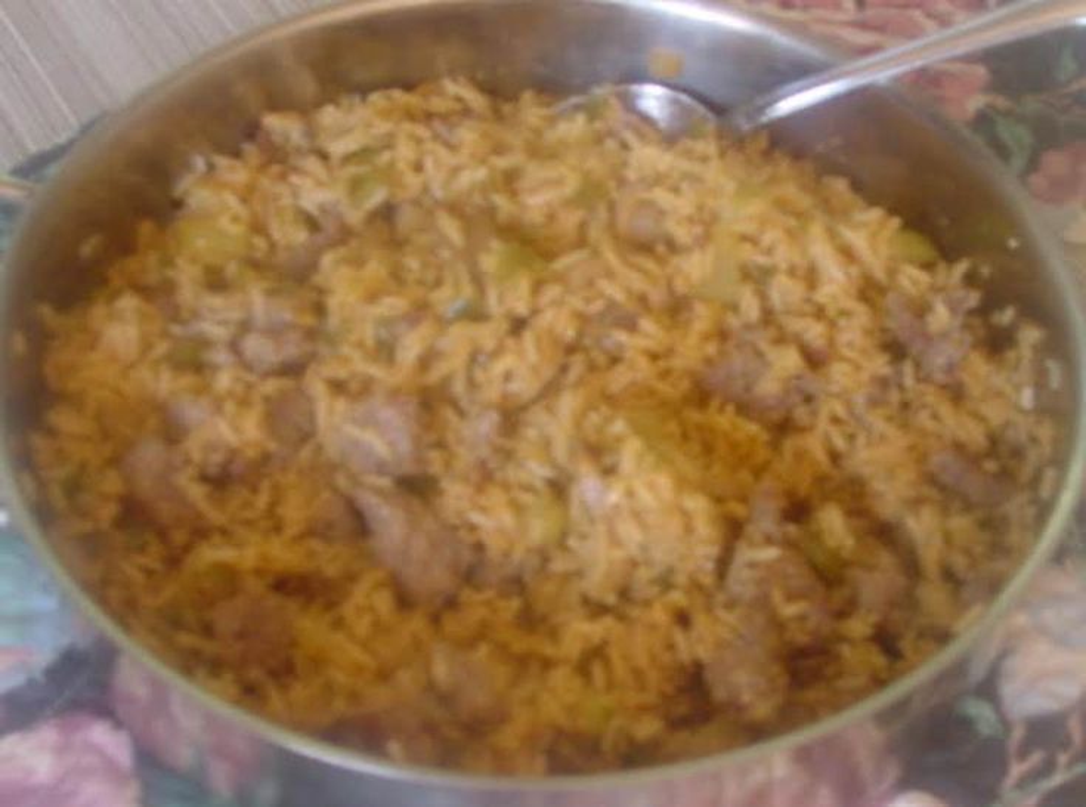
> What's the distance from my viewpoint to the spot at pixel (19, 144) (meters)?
0.705 meters
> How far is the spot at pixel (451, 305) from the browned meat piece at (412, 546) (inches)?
3.0 inches
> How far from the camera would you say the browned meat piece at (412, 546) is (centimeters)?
58.0 centimeters
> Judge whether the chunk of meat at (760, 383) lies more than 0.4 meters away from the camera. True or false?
True
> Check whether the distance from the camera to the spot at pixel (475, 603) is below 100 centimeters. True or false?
True
